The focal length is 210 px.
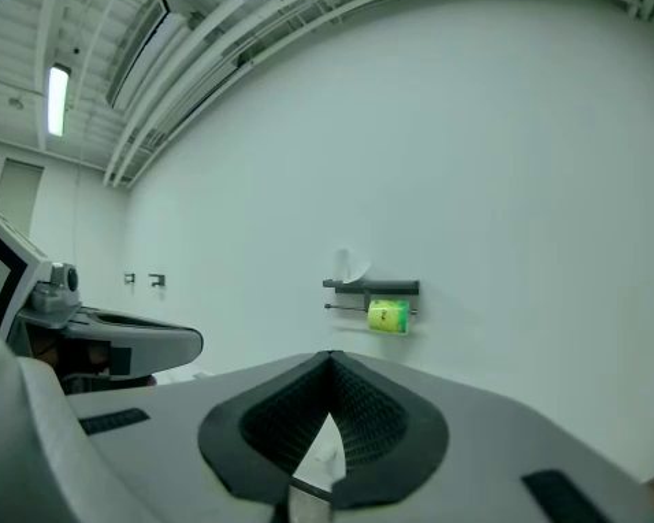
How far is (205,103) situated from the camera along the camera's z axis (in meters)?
1.310

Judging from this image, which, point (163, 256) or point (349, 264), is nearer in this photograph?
point (349, 264)

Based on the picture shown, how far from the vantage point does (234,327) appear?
39.24 inches

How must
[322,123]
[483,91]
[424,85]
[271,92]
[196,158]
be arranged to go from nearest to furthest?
[483,91]
[424,85]
[322,123]
[271,92]
[196,158]

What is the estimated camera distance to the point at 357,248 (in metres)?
0.695

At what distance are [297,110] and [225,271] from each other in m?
0.920

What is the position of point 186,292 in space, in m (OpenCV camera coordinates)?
(-0.957, 0.224, 1.267)

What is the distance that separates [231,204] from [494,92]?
50.87 inches

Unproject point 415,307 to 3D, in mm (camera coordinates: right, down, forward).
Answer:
(268, 143, 598)

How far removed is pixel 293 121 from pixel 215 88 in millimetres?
1117

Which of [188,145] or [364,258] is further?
[188,145]

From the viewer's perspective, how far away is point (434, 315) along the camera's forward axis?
0.568 meters

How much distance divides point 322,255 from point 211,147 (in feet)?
4.057

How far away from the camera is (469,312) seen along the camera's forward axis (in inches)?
20.36

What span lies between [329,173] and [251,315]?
0.727 m

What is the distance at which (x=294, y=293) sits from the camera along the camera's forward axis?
2.683 ft

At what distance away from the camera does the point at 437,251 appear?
57.0cm

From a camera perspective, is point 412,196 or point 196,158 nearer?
point 412,196

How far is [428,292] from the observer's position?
57.9 centimetres

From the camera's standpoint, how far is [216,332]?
107.8 centimetres

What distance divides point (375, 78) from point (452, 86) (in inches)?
12.89

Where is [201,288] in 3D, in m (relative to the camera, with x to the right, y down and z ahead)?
(-0.767, 0.173, 1.166)

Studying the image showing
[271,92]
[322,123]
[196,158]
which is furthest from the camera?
[196,158]
